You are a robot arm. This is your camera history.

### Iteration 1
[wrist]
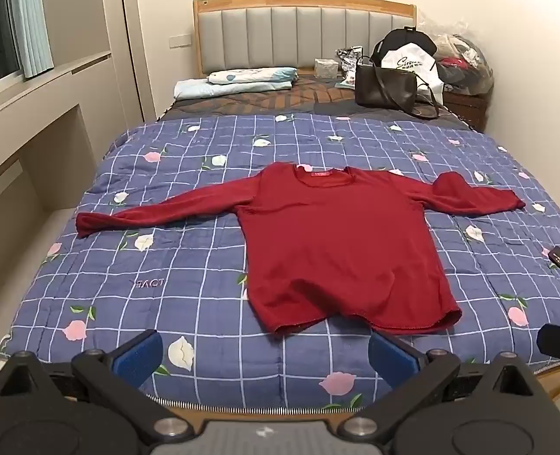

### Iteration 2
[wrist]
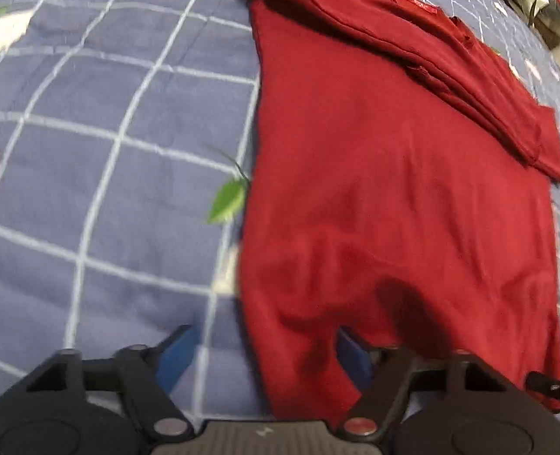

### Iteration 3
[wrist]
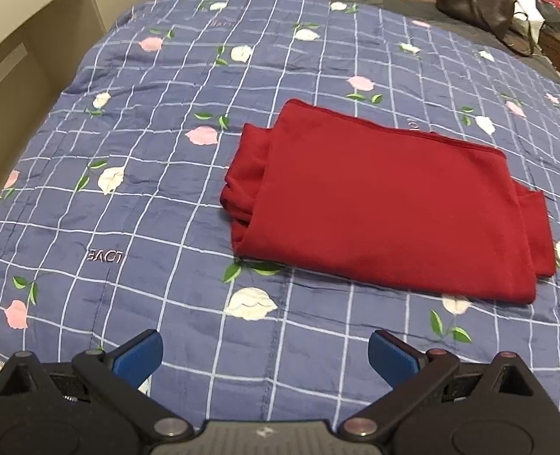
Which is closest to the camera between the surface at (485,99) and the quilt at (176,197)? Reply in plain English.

Looks like the quilt at (176,197).

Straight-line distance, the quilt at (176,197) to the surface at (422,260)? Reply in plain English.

My estimate is 0.34 metres.

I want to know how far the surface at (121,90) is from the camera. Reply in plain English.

About 0.57 metres from the camera.

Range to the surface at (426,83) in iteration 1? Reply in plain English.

About 1.39 metres from the camera.

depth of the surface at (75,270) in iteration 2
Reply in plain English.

About 0.14 metres.

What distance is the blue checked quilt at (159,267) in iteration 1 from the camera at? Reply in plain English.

The blue checked quilt at (159,267) in iteration 1 sits about 0.61 metres away.

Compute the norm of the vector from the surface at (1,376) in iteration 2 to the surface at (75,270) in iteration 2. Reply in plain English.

Straight line: 0.08 metres.

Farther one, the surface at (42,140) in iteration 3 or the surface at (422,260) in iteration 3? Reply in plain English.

the surface at (42,140) in iteration 3

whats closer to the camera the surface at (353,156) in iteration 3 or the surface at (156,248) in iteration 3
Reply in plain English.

The surface at (156,248) in iteration 3, I think.

